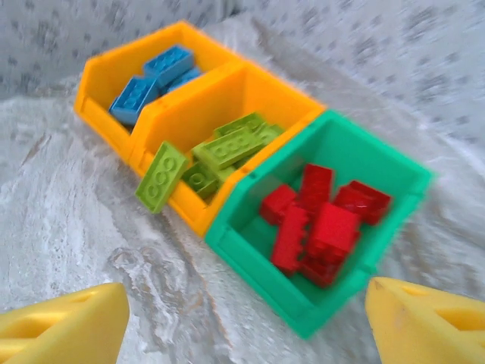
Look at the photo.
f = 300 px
Prompt: Scanned at equal distance, which of the green container located at (332, 142) or the blue brick located at (174, 62) would fill more pixels of a time-of-flight sensor's image?
Response: the green container

Prompt: For a person standing opposite the camera and facing it, which side of the lime green brick located at (167, 167) is the red lego located at (273, 208) on from their point of view, left or right?
Response: left

Prompt: Which of the green container located at (332, 142) or the lime green brick located at (167, 167) would be the wrong answer to 'which is smaller in real life?'
Response: the green container

Prompt: Looking at this photo, which side of the blue brick located at (174, 62) holds the red lego located at (273, 208), left or right?
Response: right

Prompt: To slip past the green container located at (332, 142) without contact, should the gripper travel along the left or right part of the frame?
Response: left

